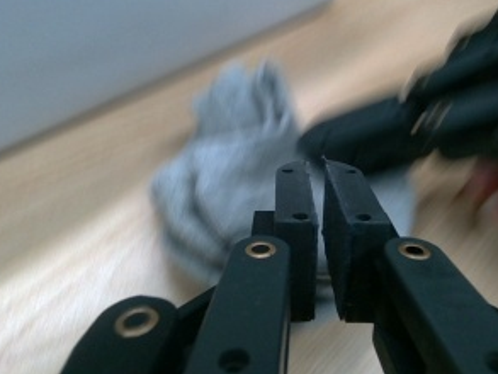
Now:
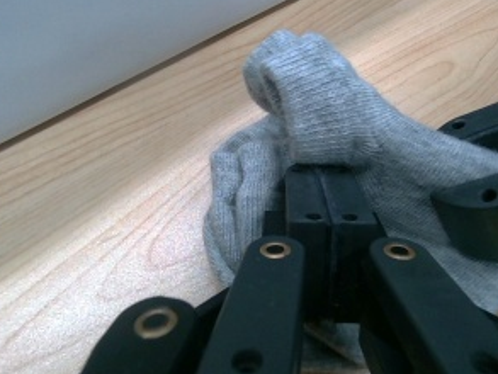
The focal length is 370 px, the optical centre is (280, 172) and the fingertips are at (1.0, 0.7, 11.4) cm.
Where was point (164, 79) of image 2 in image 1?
[158, 101]
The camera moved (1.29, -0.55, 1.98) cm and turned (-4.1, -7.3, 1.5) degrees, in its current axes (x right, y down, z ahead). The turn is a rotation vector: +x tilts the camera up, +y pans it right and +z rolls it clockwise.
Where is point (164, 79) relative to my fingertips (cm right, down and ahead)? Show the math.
Match in image 1: (158, 101)
Lens distortion: small
With the camera's turn undone = (158, 101) rotated by (4.1, 7.3, -1.5) degrees = (205, 79)
Shift in x = 205 − 164 = 41 px
Pixels from centre = 205 − 280 = -75 px
Depth = (focal length × move right − pixels from centre × move ahead) ÷ shift = (370 × 1.29 − (-75) × 1.98) ÷ 41 = (477.3 − (-148.5)) ÷ 41 = 625.8 ÷ 41 = 15.3 cm
Right of the camera = (x − centre x) × depth ÷ focal length = (164 − 280) × 15.3 ÷ 370 = -4.8 cm
Down from the camera = (y − centre y) × depth ÷ focal length = (79 − 172) × 15.3 ÷ 370 = -3.8 cm
From the fingertips = (right, down, depth) − fingertips = (-4.8, -3.8, 15.3) − (1.0, 0.7, 11.4) = (-5.8, -4.5, 3.9) cm
Between the fingers? no
